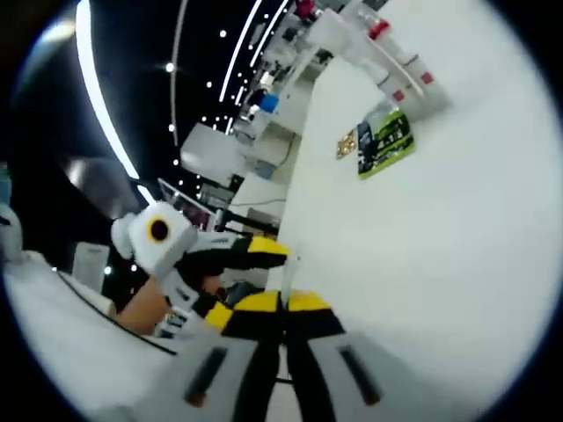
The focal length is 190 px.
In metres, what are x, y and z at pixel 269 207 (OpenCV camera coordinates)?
(-0.147, -0.008, 2.081)

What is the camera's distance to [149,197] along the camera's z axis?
9.944 ft

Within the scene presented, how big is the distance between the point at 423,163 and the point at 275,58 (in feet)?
17.319

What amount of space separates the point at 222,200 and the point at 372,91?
5372 millimetres

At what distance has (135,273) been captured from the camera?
10.755 ft

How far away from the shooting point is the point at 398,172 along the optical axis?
0.679ft

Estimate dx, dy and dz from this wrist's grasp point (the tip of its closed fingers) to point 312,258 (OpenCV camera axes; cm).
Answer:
(4.4, 3.8, 20.2)

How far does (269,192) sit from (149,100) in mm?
2591

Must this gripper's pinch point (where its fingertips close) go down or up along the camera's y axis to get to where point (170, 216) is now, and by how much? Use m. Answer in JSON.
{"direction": "up", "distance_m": 0.047}

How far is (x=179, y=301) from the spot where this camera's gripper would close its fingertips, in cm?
10.9

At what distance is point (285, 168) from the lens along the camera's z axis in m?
3.512

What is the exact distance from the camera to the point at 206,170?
4428mm

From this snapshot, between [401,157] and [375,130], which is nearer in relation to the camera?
[401,157]

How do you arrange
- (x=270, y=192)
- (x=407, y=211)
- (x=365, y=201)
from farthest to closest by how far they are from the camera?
(x=270, y=192) > (x=365, y=201) > (x=407, y=211)

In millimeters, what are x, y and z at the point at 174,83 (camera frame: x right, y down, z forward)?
(-1851, -2155, 2198)

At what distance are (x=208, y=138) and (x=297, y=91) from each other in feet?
9.545

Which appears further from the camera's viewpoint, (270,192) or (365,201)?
(270,192)

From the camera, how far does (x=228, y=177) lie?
176.33 inches

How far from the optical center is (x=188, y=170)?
182.18 inches

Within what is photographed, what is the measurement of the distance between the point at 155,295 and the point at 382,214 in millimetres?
331

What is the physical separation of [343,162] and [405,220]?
0.203 metres

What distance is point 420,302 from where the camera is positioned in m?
0.120

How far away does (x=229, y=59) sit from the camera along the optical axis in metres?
3.497

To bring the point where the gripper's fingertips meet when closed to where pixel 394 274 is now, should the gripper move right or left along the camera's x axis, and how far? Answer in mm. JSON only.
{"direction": "right", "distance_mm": 110}

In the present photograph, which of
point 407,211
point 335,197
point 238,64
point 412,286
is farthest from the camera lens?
point 238,64

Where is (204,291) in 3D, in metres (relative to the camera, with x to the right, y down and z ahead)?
(-0.069, 0.074, 0.141)
